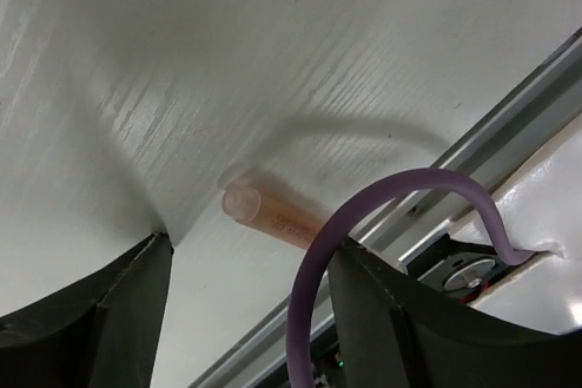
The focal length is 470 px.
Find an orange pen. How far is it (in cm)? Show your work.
Position in the image: (280, 217)
Edges: (261, 231), (278, 199)
Size in the image = √((278 - 261)² + (231 - 199)²) = 36 px
Actual size ≈ 1.2 cm
Depth = focal length × actual size / size in the image = 470 × 1.2 / 36 = 15.7 cm
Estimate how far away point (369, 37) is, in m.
0.11
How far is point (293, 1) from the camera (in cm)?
9.8
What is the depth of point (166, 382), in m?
0.24
